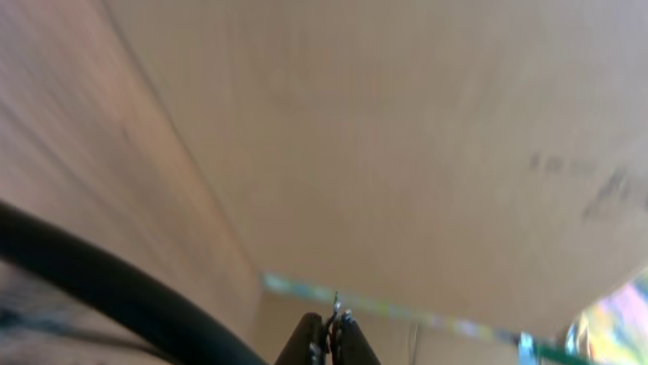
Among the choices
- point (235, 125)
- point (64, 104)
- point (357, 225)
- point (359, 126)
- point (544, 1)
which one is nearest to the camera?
point (544, 1)

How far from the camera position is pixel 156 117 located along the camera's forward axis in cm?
57.3

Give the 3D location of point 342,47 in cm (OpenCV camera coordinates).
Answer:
(2.0, -14.6, 43.7)

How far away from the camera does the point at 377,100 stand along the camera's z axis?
1.597 ft

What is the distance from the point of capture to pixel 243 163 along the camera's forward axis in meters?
0.666

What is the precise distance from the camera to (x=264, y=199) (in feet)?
2.457

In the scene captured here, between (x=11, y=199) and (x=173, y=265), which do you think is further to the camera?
(x=173, y=265)

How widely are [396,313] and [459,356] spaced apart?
187 millimetres

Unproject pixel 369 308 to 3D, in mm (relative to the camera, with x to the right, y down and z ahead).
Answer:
(125, 346, 1086)

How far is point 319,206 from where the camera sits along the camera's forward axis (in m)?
0.727

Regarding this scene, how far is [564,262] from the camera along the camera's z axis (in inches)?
25.93

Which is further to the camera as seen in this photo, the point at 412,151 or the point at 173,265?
the point at 173,265

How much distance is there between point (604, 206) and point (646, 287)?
726 millimetres

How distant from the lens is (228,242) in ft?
2.880

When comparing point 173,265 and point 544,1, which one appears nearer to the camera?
point 544,1

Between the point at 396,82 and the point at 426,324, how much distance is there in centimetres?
78.3

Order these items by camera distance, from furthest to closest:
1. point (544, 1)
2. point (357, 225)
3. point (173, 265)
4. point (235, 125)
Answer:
point (357, 225) → point (173, 265) → point (235, 125) → point (544, 1)

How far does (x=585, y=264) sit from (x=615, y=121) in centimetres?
32.3

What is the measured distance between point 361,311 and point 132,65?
83.2 centimetres

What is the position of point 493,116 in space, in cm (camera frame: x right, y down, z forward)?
(19.6, -7.6, 46.1)

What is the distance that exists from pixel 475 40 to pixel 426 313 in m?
0.813

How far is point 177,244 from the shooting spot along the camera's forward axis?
0.674 metres

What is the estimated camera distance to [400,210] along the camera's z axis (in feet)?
2.186
